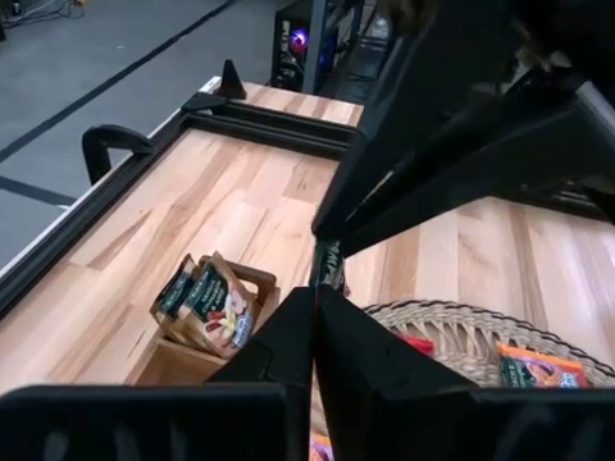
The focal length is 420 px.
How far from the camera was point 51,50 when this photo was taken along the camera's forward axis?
2845 mm

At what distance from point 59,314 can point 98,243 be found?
0.311 feet

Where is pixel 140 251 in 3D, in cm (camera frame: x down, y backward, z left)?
(2.3, -43.8, 18.2)

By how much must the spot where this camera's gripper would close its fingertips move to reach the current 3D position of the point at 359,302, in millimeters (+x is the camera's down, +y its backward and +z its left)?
(53, -313, -50)

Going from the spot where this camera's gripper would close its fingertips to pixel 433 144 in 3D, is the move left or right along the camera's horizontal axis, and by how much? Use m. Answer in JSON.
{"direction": "right", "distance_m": 0.037}

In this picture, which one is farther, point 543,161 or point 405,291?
point 405,291

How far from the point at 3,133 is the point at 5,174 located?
0.40 metres

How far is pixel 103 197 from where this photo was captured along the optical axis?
483 mm

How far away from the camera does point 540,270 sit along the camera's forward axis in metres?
0.49

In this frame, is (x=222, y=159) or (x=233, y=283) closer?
(x=233, y=283)

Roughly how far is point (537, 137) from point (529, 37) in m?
0.03

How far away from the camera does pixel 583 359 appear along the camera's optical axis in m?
0.40

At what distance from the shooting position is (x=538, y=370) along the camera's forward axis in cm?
37.6

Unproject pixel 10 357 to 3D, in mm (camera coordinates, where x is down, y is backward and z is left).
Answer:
(109, -332, 253)

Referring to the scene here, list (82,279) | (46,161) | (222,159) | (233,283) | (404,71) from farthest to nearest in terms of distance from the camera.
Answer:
(46,161) > (222,159) > (82,279) > (233,283) > (404,71)

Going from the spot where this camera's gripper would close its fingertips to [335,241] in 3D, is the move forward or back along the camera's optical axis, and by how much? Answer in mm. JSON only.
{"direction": "forward", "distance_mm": 22}

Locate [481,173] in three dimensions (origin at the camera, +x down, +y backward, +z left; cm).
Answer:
(-1.6, -11.9, -4.8)

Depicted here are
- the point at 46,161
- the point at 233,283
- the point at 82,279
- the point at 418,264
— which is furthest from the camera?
the point at 46,161

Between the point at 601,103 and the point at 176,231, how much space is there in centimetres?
42.1

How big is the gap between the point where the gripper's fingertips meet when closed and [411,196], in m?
0.04

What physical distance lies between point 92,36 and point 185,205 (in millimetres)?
3343

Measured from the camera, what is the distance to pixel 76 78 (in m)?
2.55

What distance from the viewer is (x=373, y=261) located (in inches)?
18.45

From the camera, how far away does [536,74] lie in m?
0.12

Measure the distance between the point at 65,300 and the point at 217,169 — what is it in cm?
25.9

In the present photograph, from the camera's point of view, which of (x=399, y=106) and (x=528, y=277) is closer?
(x=399, y=106)

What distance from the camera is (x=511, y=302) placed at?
1.468 ft
